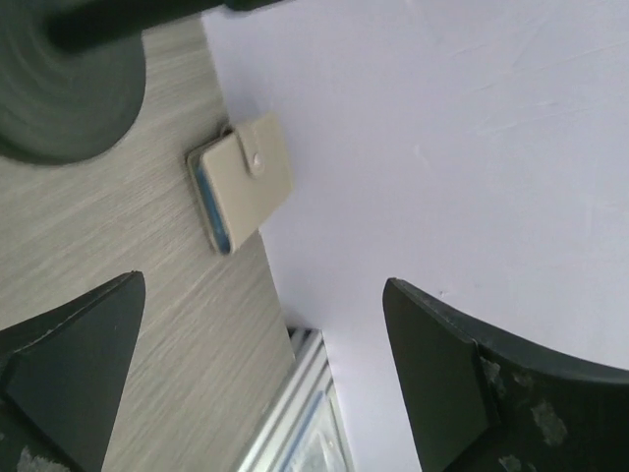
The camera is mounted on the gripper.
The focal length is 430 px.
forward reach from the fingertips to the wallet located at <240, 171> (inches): 6
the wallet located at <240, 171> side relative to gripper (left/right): left
